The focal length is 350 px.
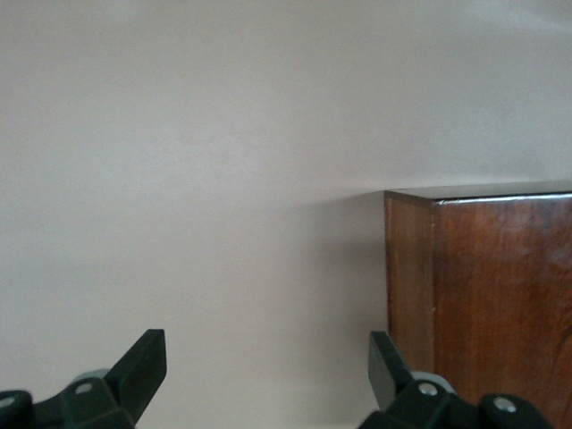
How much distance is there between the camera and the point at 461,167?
0.54 m

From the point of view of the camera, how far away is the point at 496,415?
0.09m

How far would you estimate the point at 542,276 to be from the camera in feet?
1.13

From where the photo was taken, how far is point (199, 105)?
54.8cm

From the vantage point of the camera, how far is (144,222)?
57.6 cm

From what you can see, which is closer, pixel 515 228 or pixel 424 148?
pixel 515 228

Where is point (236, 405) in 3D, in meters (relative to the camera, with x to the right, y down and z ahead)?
(-0.093, 0.331, 0.610)

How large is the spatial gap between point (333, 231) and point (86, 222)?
1.361 feet

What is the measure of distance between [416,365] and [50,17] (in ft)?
2.43

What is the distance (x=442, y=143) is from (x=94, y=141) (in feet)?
1.83

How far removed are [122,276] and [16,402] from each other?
534mm

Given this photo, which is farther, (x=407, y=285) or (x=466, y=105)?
(x=466, y=105)

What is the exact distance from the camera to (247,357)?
1.959ft

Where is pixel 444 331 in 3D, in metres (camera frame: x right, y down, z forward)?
(0.161, 0.116, 0.355)

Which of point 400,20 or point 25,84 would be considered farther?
point 25,84

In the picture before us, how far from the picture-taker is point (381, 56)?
1.728 ft

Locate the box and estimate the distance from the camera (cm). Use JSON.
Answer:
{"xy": [483, 295], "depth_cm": 34.9}

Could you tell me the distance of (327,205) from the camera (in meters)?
0.56
